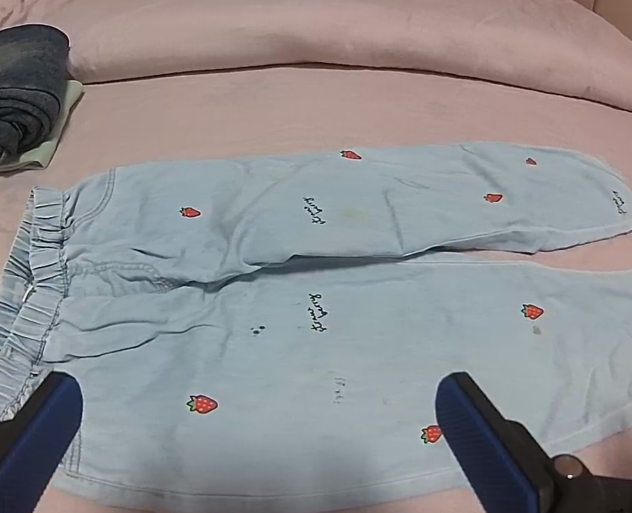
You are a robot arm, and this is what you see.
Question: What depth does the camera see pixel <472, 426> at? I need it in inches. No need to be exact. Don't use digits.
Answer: four inches

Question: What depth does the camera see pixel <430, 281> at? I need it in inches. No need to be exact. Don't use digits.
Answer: thirteen inches

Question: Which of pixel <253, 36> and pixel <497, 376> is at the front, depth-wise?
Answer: pixel <497, 376>

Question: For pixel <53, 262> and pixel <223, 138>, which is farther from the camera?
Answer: pixel <223, 138>

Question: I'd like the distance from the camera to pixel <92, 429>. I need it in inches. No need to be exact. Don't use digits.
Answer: nine inches

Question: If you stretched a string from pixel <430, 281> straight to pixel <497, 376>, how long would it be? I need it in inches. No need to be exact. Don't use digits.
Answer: four inches

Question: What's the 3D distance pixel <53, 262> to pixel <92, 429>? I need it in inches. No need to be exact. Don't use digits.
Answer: six inches

